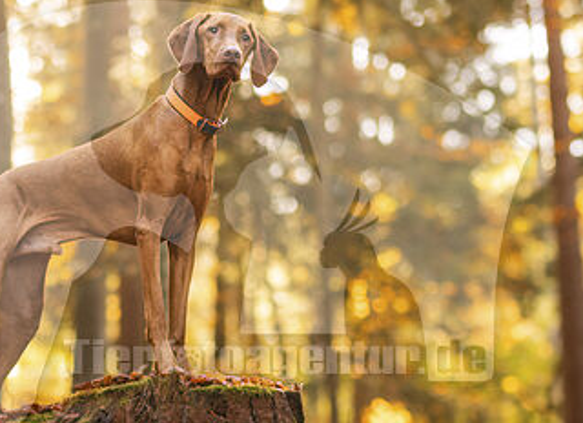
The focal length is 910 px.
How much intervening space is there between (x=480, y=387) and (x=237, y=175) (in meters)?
7.63

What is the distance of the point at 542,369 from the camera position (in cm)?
2366

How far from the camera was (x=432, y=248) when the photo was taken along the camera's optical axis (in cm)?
1903

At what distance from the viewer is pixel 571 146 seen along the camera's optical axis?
13.9 metres

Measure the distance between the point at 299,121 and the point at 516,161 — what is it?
536 centimetres

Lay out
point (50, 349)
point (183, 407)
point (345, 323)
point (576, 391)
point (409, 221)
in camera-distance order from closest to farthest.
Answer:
point (183, 407), point (50, 349), point (576, 391), point (345, 323), point (409, 221)

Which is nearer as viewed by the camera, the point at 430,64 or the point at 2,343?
the point at 2,343

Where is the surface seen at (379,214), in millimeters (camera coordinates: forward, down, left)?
(15899, 54, -1507)

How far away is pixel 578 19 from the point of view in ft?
48.2

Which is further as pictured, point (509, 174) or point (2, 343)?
point (509, 174)

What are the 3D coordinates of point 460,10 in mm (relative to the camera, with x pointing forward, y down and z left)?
(14085, -3006, -2499)

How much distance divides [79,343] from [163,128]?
565cm

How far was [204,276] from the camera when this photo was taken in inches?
792

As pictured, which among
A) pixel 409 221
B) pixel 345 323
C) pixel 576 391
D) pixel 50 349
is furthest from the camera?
pixel 409 221

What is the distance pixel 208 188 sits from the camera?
622 cm

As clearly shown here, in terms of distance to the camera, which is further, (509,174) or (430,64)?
(509,174)

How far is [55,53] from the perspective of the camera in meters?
14.7

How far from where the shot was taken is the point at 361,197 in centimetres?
1263

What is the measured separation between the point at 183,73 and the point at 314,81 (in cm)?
1043

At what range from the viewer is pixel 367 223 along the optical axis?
11639 mm

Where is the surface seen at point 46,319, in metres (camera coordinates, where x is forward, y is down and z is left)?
(10.97, 1.34, 3.03)

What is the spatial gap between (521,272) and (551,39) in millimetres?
5053

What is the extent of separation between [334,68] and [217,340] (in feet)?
23.8
